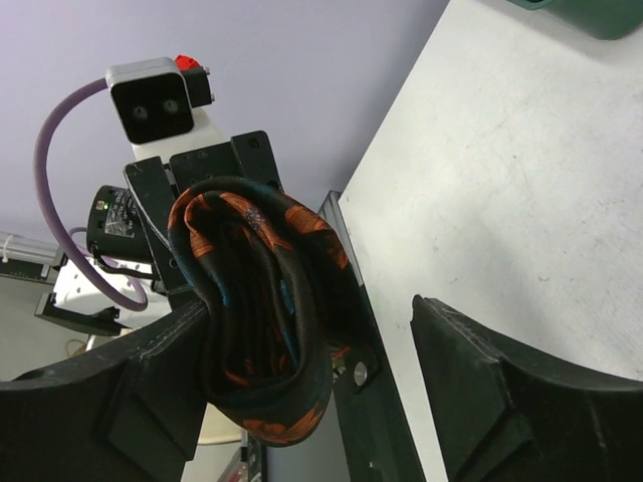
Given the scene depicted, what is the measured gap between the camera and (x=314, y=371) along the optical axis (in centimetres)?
11.9

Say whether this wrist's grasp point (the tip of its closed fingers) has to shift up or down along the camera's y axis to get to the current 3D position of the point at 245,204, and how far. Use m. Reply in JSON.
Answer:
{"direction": "up", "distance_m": 0.032}

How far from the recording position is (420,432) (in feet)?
1.33

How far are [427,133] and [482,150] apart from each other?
12.2 cm

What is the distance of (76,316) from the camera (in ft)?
1.60

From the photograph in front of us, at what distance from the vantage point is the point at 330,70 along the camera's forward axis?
25.00 inches

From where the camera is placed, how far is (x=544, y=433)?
66 mm

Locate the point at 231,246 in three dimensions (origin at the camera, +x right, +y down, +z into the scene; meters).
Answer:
(-0.033, 0.003, 0.150)

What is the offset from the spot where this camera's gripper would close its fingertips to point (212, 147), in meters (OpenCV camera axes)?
(-0.064, -0.076, 0.096)

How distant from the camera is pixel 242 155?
0.782ft

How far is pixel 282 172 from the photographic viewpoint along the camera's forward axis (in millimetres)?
746

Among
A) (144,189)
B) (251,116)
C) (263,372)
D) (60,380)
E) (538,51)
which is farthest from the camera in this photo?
(251,116)

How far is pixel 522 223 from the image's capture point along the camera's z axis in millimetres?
353

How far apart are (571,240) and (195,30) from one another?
554mm

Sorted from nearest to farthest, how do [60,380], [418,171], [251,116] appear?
[60,380], [418,171], [251,116]

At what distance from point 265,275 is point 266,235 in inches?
0.58

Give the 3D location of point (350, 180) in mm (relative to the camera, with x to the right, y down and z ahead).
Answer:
(57, -109, 731)

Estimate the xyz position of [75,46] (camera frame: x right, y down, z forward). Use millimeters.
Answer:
(-350, -278, 562)

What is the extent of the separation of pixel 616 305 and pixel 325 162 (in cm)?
54.6

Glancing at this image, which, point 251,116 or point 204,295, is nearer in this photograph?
point 204,295

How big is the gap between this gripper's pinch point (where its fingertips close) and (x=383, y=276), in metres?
0.41

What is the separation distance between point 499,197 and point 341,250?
298mm

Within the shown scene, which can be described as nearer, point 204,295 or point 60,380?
point 60,380

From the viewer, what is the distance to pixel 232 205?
0.484ft

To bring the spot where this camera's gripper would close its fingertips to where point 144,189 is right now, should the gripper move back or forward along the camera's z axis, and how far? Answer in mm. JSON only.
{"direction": "forward", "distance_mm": 69}

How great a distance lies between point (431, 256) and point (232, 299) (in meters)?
0.36

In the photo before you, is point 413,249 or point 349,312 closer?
point 349,312
